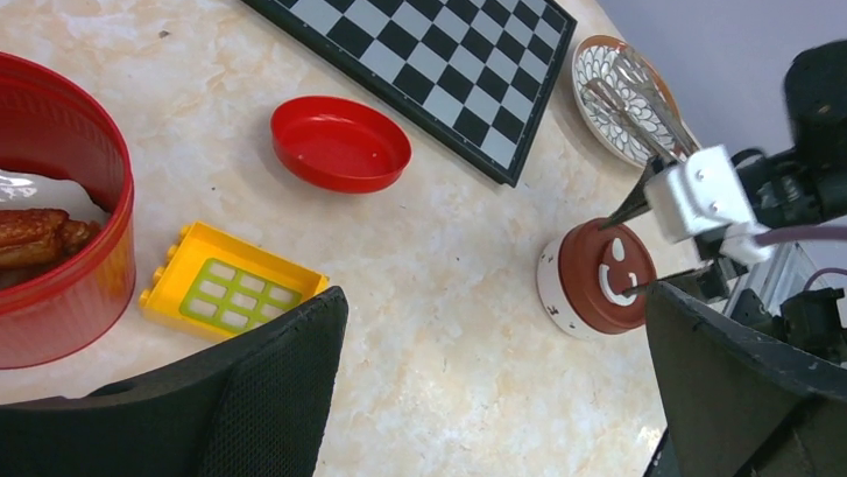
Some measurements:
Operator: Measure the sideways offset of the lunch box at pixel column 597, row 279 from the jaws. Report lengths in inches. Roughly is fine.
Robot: right 4 in
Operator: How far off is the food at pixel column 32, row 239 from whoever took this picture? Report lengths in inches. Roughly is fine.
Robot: approx. 10 in
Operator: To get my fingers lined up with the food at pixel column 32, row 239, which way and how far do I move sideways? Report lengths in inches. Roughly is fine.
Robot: left 9 in
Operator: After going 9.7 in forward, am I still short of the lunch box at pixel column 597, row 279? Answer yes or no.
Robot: no
